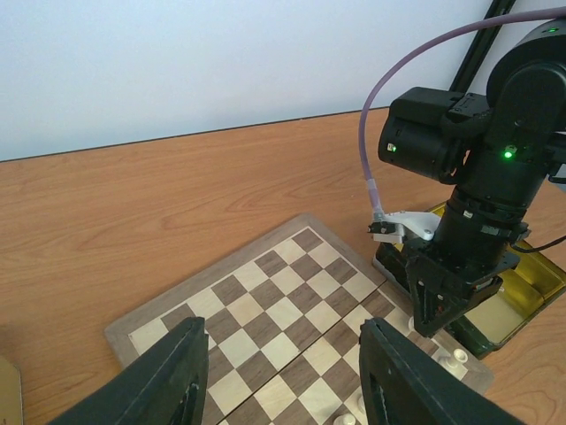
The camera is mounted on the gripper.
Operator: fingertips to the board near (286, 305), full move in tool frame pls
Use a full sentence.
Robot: Move 0.1 in to the right, 7.1 in down and 9.2 in forward.
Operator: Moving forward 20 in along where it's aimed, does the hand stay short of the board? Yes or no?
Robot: No
